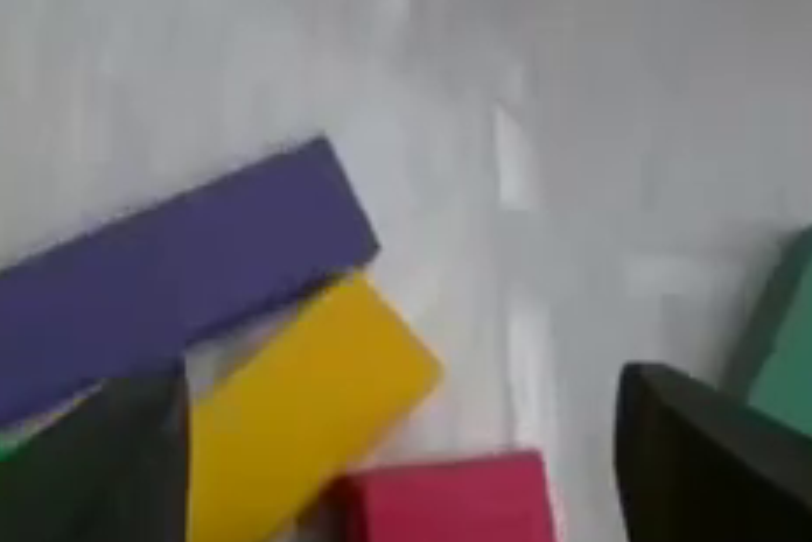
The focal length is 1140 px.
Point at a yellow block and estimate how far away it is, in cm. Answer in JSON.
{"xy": [306, 410], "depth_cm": 19.3}
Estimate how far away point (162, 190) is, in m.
0.218
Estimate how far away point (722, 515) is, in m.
0.088
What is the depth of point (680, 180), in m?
0.230
